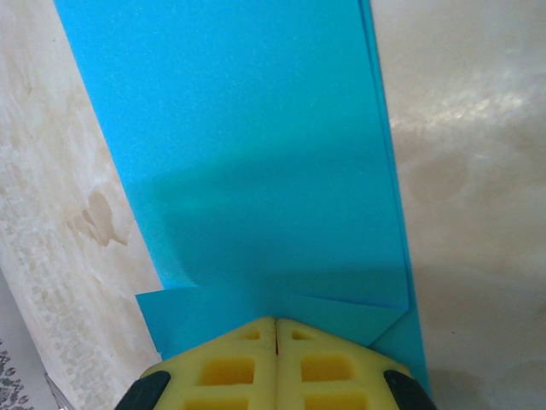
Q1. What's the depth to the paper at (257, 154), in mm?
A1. 78 mm

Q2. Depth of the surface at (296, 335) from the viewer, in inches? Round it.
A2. 3 in

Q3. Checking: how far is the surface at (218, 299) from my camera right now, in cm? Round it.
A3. 11 cm

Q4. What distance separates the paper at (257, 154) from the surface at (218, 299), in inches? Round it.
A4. 2 in

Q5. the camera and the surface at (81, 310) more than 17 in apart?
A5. no

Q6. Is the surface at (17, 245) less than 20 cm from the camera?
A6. no

